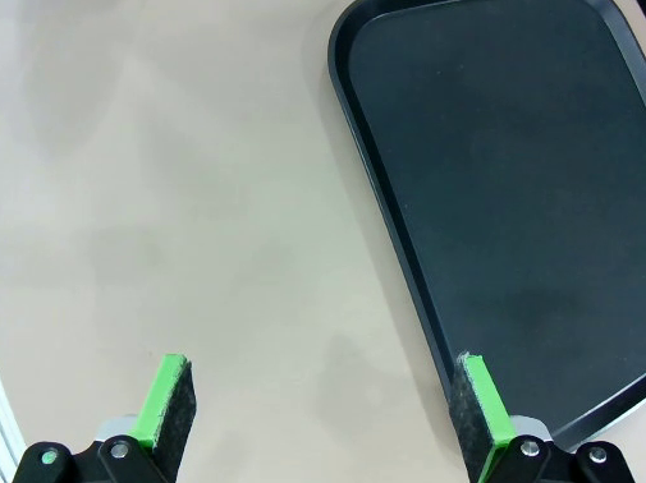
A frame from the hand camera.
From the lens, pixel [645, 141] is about 11.8 inches away.
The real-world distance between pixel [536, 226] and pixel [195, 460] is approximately 10.7 inches.
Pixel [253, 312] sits 10.8 inches from the camera.
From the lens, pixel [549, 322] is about 11.1 inches away.
